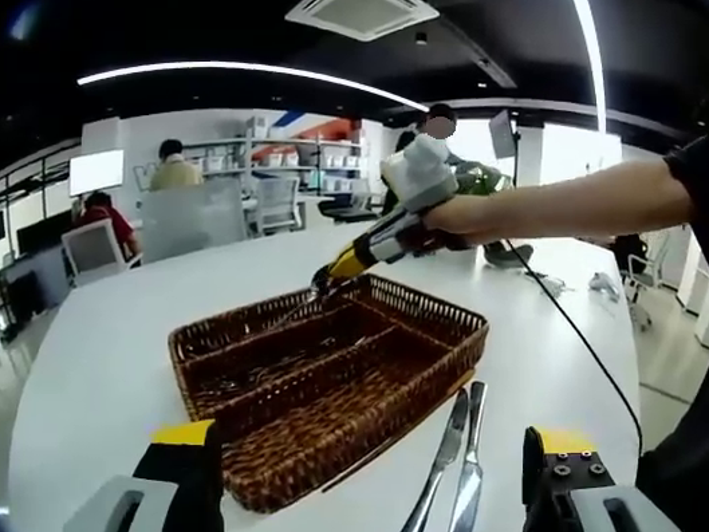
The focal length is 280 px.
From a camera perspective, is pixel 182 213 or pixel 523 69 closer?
pixel 182 213

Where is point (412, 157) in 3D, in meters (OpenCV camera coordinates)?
(0.058, -0.114, 0.276)

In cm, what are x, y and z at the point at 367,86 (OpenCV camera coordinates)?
(15.2, -283.1, 379.6)

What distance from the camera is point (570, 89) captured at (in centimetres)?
253.6

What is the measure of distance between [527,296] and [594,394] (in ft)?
1.05

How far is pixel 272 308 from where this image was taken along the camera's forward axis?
39.7 cm

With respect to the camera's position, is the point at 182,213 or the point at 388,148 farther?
the point at 388,148

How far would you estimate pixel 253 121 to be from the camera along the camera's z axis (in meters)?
3.96

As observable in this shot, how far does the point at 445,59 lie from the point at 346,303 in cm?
397.5

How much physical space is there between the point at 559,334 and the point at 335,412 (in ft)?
1.29

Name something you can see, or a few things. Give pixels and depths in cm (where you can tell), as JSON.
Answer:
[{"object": "wicker tray", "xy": [334, 406], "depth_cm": 25.8}, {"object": "table", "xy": [106, 346]}]

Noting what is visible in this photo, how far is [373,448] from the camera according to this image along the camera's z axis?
0.690 ft

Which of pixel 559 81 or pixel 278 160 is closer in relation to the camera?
pixel 559 81

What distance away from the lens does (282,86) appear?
3745 millimetres

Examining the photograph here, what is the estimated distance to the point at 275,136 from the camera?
4302mm

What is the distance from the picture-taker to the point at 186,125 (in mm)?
3616

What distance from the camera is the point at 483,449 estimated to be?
19.9 centimetres

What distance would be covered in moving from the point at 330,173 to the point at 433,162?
5.00 m
